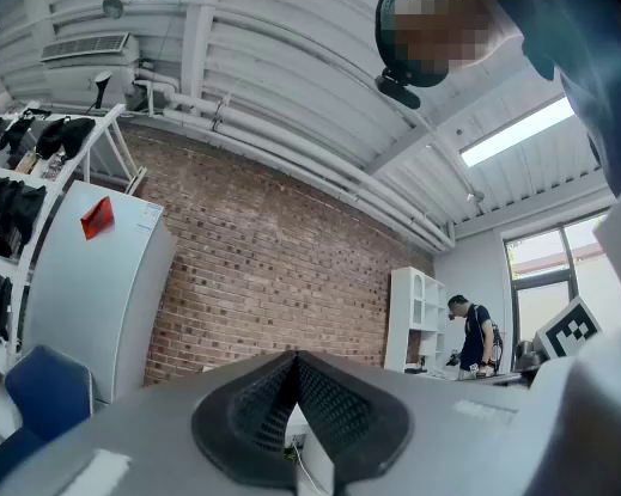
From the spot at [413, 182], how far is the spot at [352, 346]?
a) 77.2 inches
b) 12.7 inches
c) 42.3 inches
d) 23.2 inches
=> a) 77.2 inches
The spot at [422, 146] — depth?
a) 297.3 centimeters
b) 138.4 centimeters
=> b) 138.4 centimeters
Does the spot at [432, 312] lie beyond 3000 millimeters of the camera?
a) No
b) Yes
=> a) No
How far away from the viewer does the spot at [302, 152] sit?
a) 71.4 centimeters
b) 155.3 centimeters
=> b) 155.3 centimeters
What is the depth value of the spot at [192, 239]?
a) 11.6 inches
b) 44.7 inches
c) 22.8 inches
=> b) 44.7 inches
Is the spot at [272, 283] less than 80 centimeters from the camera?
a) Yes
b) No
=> b) No
